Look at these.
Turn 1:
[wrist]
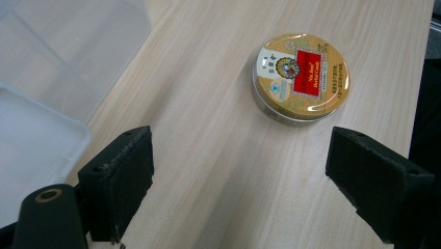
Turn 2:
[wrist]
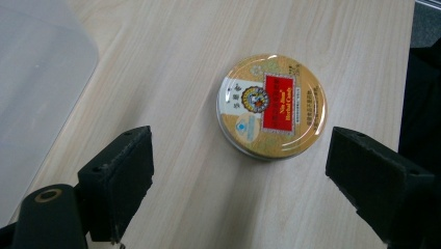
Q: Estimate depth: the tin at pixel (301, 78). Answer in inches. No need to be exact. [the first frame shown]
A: 6 inches
